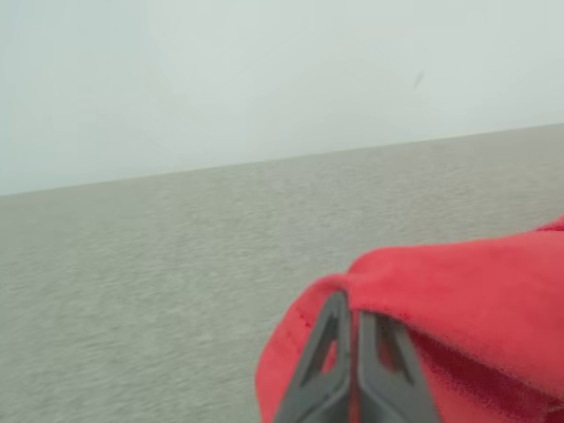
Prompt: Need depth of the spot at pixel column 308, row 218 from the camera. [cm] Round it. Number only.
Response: 29

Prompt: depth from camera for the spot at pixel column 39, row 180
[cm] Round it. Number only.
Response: 54

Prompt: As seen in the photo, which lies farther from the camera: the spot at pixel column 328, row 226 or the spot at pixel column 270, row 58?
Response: spot at pixel column 270, row 58

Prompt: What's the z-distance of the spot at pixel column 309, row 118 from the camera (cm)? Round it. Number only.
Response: 55

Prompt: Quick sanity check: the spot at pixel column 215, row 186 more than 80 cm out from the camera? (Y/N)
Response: N

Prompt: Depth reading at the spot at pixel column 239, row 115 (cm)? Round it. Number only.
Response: 54

